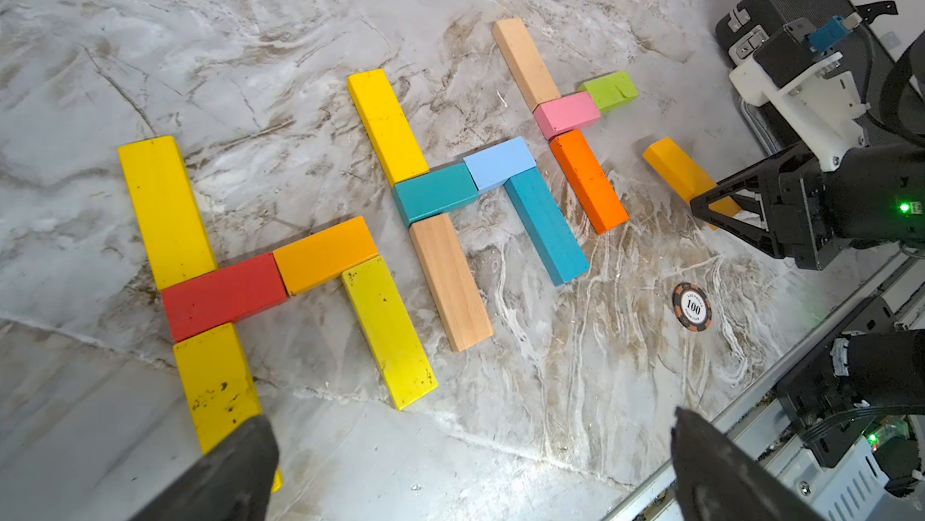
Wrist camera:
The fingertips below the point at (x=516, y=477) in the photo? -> No
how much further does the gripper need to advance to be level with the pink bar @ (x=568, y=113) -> Roughly 12.0 inches
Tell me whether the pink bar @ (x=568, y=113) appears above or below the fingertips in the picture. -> Above
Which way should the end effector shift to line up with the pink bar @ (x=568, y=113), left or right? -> Right
